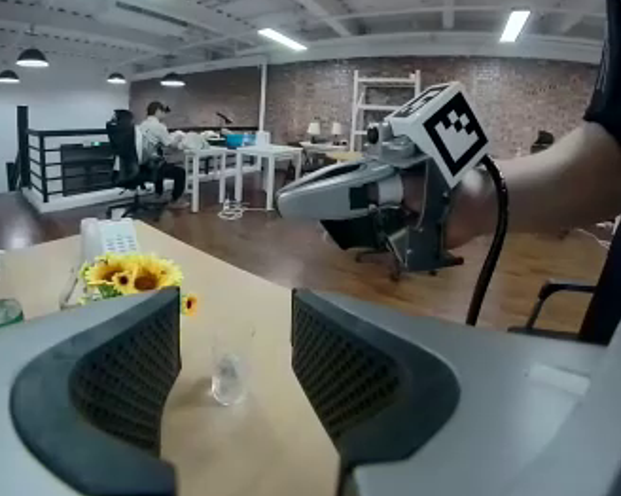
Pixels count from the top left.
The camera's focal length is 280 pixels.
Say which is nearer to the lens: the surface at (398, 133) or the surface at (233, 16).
The surface at (398, 133).

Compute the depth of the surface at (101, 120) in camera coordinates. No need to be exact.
14 ft.

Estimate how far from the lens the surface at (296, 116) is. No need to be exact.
15 ft.

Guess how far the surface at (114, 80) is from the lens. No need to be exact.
13 ft.

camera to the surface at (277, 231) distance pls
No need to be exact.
10 ft.

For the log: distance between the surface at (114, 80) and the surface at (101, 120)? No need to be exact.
3 ft.

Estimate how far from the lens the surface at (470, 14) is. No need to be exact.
11 ft.

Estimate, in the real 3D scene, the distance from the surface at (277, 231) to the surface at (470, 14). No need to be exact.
14 ft.

